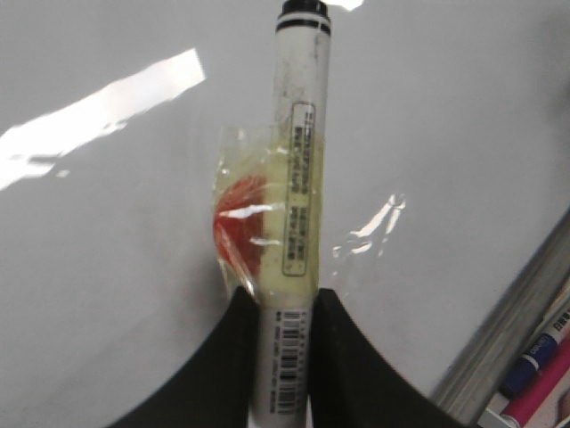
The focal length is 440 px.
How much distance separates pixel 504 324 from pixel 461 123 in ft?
0.322

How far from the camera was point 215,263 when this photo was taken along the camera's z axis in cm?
15.7

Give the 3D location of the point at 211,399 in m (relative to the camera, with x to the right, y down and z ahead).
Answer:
(-0.011, 0.031, 0.067)

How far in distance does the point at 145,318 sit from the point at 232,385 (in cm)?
8.2

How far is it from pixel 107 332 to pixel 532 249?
0.646 feet

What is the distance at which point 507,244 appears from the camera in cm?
21.3

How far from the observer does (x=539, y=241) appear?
0.735 ft

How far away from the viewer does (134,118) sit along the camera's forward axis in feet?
0.527

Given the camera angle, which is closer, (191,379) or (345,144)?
(191,379)

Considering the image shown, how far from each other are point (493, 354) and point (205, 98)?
0.161 meters

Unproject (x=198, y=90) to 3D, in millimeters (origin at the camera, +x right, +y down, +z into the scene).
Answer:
(-35, -42, 174)

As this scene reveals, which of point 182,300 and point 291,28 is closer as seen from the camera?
point 291,28

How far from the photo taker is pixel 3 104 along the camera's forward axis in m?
0.145

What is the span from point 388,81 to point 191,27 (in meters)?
0.096

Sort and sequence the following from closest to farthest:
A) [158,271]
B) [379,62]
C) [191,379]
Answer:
[191,379] < [158,271] < [379,62]

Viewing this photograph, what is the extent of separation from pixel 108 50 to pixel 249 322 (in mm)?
121

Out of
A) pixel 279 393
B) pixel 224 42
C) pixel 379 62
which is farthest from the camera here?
pixel 379 62

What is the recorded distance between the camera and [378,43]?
0.721ft

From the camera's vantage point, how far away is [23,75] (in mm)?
150

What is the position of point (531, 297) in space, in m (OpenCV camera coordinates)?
(0.114, 0.047, 0.206)

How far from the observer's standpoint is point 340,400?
0.069 m

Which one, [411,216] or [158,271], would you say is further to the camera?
[411,216]

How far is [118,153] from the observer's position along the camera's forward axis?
0.509 feet
